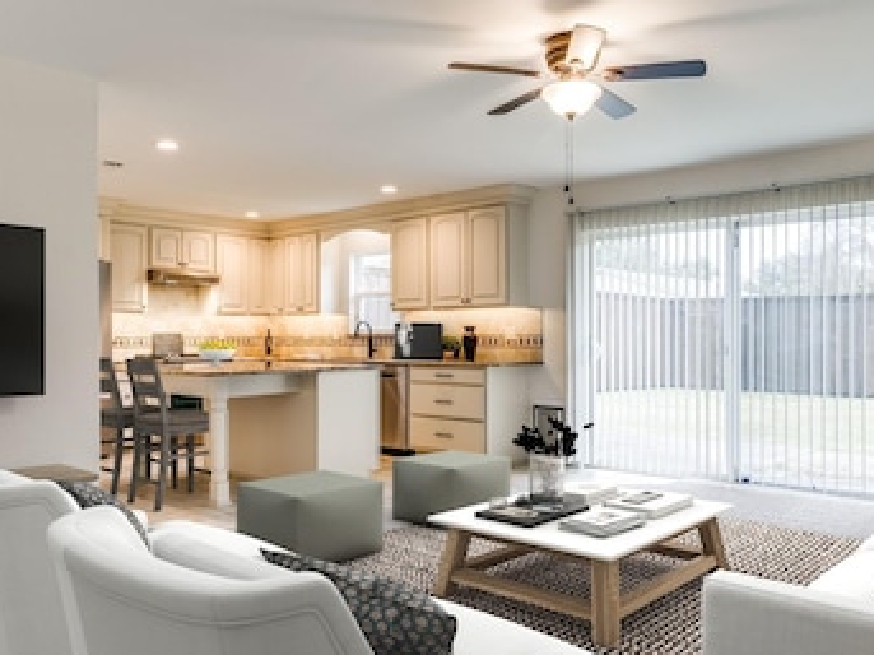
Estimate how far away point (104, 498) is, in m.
2.072
